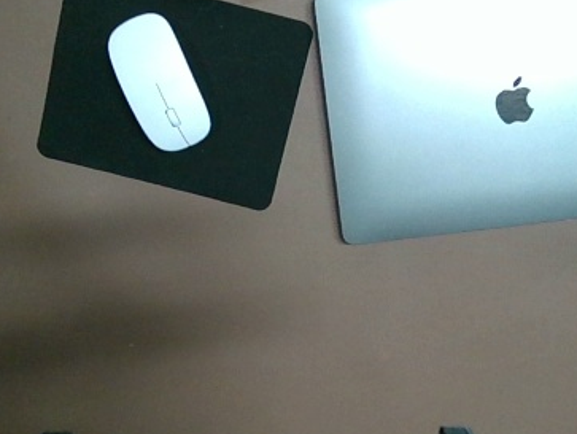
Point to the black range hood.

I'd need a view that shows the black range hood, and this one doesn't.

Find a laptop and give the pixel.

x=514, y=93

